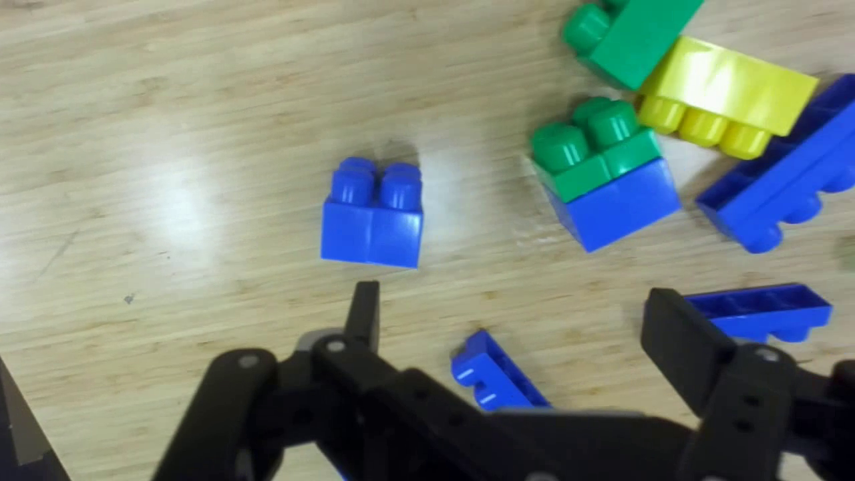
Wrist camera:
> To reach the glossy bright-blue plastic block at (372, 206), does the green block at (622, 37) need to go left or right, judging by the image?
left
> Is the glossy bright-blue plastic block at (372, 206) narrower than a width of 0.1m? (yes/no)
yes
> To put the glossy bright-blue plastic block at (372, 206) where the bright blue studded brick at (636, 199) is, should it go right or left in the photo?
right
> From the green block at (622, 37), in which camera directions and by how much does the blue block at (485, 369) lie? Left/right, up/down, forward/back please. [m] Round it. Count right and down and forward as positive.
(-0.07, 0.22, 0.09)
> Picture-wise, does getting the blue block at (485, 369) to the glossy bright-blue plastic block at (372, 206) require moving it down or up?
up
